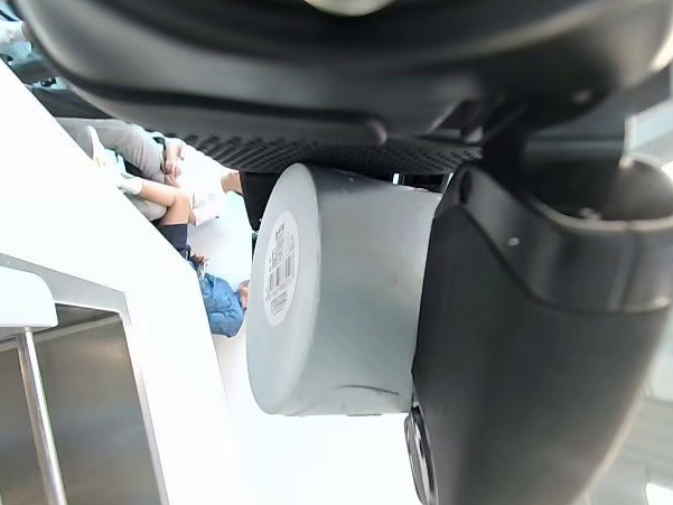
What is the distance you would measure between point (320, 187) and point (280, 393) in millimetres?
46

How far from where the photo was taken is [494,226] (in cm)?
4.9

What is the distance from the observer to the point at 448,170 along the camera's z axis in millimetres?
79

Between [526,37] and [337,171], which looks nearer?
[526,37]

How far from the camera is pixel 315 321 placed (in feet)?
0.21

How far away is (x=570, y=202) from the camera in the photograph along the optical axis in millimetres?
44

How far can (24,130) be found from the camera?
0.838 ft

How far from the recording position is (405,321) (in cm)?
6.8

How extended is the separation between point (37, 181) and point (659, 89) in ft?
1.12

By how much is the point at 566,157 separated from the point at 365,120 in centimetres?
2.8

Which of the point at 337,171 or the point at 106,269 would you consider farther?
the point at 106,269

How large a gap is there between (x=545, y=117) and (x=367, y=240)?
1.42 inches

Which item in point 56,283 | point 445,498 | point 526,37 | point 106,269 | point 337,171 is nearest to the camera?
point 526,37

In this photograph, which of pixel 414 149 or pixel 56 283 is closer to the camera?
pixel 414 149

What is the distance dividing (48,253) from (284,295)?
0.860 ft

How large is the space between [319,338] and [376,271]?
0.02 m

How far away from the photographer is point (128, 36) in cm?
4.2

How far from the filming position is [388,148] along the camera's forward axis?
0.229 feet

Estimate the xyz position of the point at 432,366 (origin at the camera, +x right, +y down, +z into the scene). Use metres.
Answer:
(0.018, 0.022, 0.062)

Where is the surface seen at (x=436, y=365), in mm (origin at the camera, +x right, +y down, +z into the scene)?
(19, 21, 62)

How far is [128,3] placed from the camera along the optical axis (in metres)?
0.04

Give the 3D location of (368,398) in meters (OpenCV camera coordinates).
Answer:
(0.007, 0.031, 0.070)

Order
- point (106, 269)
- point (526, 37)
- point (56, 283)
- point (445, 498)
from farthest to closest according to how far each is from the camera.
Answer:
point (106, 269) → point (56, 283) → point (445, 498) → point (526, 37)
